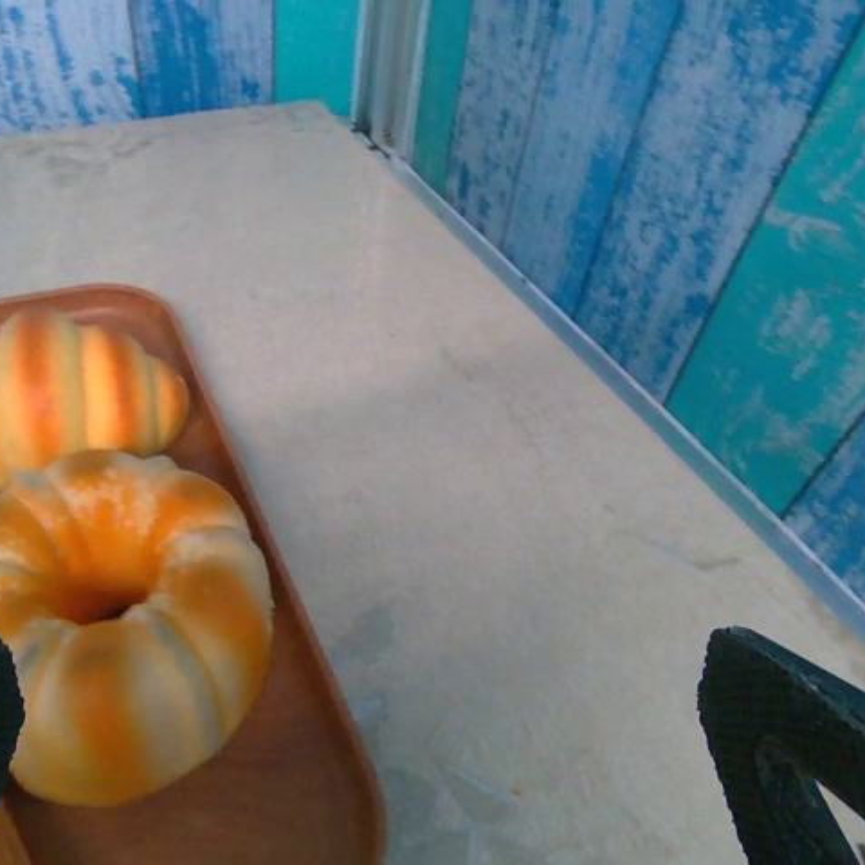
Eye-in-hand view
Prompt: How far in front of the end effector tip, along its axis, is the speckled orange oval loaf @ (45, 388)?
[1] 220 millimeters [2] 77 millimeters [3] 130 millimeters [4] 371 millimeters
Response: 3

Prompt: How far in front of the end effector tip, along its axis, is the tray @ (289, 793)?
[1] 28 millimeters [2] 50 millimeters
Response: 2

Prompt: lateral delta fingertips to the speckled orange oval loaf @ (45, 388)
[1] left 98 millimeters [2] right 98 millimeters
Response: 1

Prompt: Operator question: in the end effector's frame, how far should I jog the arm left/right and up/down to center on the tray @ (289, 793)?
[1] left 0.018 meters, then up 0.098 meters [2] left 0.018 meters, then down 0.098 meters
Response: 2

